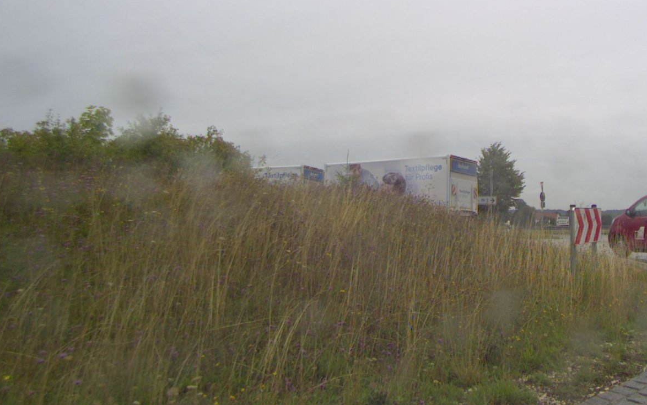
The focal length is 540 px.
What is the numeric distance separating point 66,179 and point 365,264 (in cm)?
363

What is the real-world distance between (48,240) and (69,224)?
34 centimetres

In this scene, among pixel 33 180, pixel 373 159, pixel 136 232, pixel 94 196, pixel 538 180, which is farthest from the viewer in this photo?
pixel 538 180

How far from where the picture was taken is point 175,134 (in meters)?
12.5

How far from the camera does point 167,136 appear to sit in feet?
41.5

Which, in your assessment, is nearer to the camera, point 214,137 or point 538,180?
point 214,137

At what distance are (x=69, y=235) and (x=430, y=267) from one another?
4057 millimetres

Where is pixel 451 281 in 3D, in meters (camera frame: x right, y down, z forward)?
(1.47, 0.87, 6.10)

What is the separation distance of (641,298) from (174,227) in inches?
226

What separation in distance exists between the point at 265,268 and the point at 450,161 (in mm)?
18052

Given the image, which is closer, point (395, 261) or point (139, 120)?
point (395, 261)

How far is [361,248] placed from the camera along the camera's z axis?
6.44 meters

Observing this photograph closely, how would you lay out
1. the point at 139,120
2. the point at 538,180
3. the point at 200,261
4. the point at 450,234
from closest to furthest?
the point at 200,261 < the point at 450,234 < the point at 139,120 < the point at 538,180

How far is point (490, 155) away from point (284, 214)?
34307mm

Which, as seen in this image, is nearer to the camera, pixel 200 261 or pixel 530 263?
pixel 200 261

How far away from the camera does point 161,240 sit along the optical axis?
6.14m

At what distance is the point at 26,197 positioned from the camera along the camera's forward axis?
6.86m

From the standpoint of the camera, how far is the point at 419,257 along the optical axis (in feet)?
23.8

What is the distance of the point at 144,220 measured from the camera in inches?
256

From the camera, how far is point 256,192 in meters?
7.23

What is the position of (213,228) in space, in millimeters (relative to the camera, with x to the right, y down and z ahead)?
(-1215, 274, 6382)

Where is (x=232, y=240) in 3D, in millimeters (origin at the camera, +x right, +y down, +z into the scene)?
(-970, 398, 6176)

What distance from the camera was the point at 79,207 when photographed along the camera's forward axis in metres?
6.76
